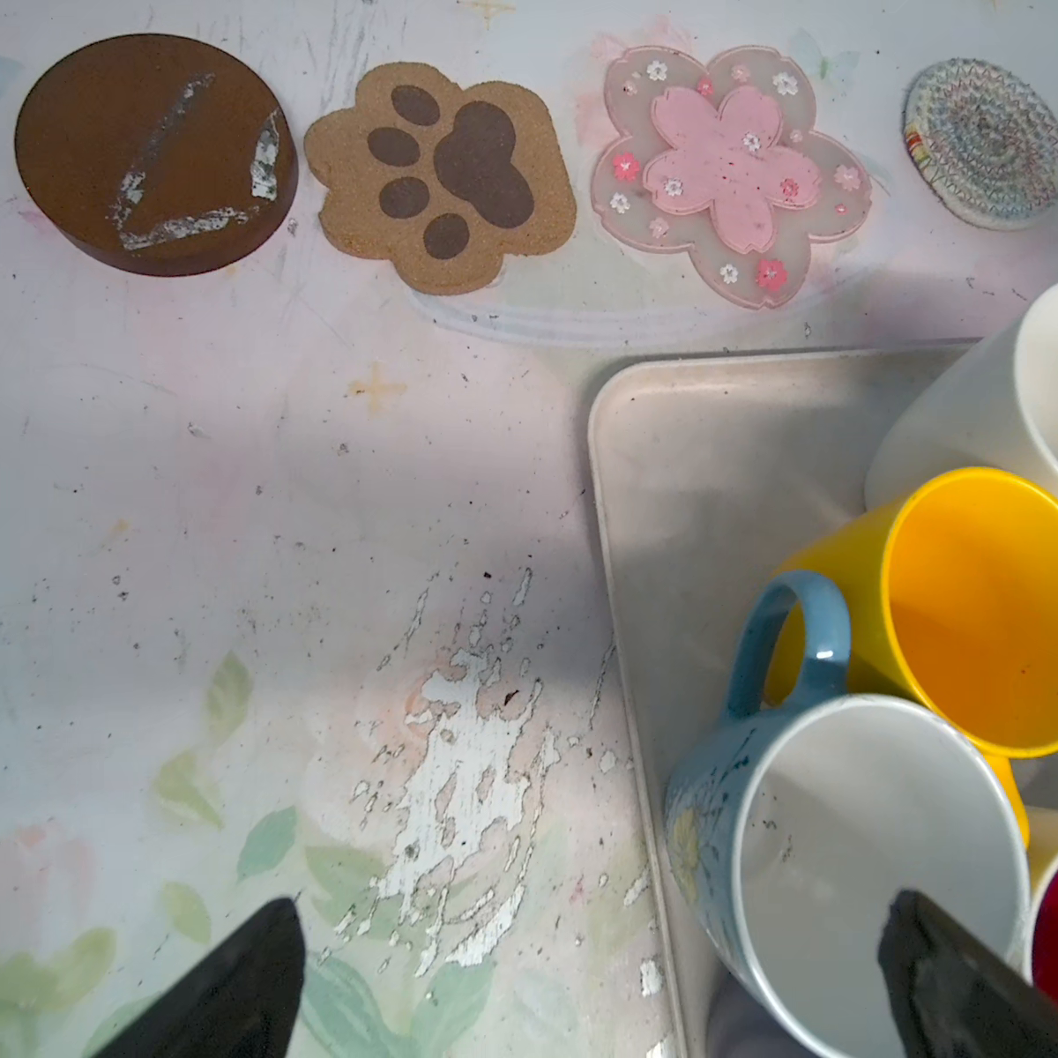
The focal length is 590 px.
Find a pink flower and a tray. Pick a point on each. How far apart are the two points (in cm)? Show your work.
Pink flower: pixel (733, 178), depth ≈ 31.7 cm
Tray: pixel (733, 446), depth ≈ 28.4 cm
Gap in the image plane ≈ 14.1 cm
Depth gap = 31.7 - 28.4 = 3.3 cm
Straight-line distance = √(gap in the image plane² + depth gap²) = √(14.1² + 3.3²) = 14.5 cm
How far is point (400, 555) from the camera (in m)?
0.249
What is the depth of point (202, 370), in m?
0.250
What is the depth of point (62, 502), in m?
0.231
